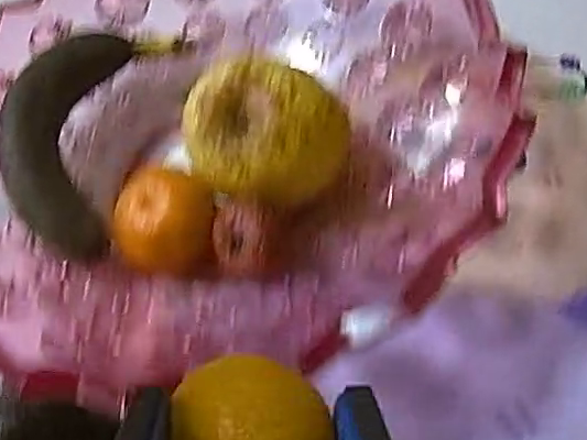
width (the small orange located at (160,209)) (mm): 44
distance camera to the small orange located at (160,209) (mm): 275
